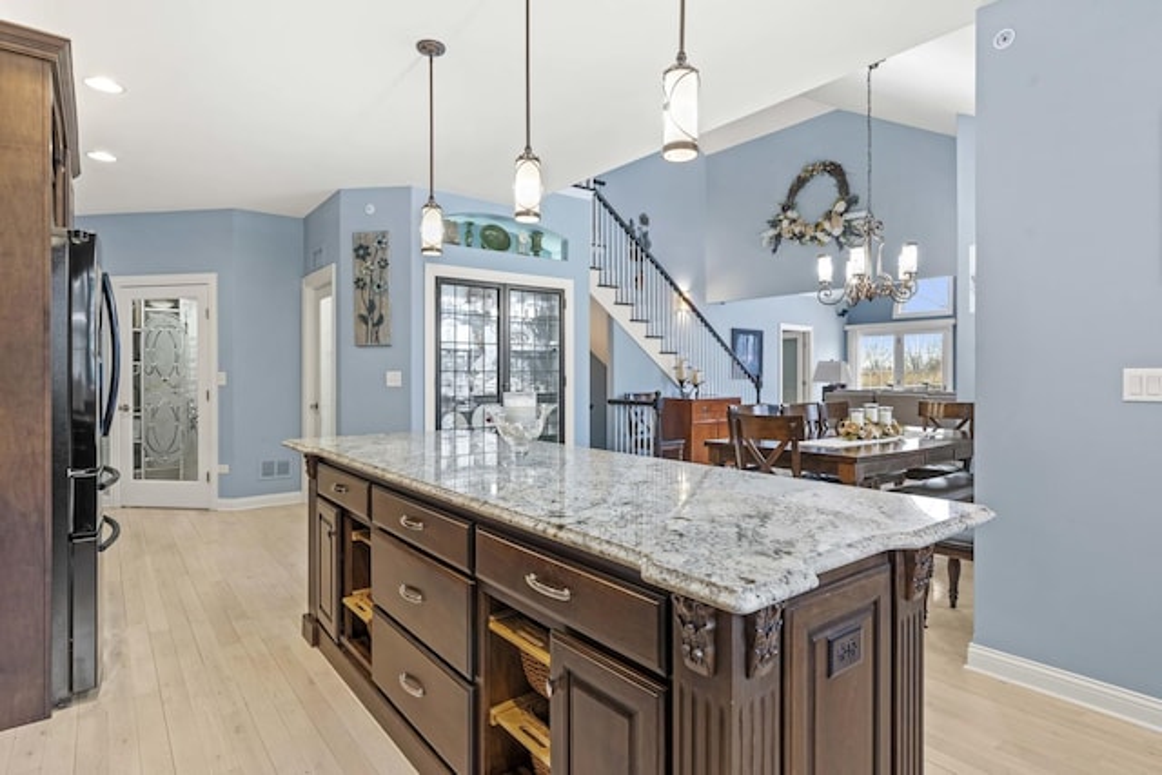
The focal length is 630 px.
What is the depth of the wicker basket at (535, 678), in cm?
162.1
